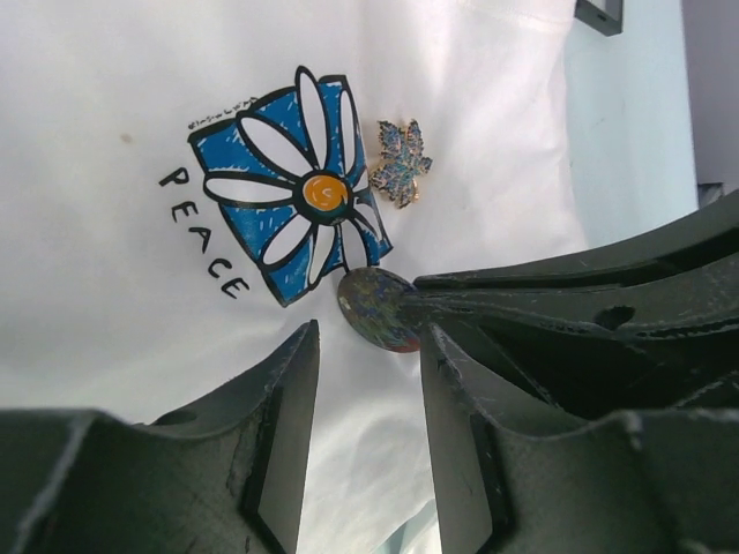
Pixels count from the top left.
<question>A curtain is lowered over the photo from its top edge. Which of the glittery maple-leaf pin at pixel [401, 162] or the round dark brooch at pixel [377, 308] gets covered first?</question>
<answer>the glittery maple-leaf pin</answer>
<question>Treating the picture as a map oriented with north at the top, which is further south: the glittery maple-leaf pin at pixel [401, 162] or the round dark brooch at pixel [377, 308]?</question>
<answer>the round dark brooch</answer>
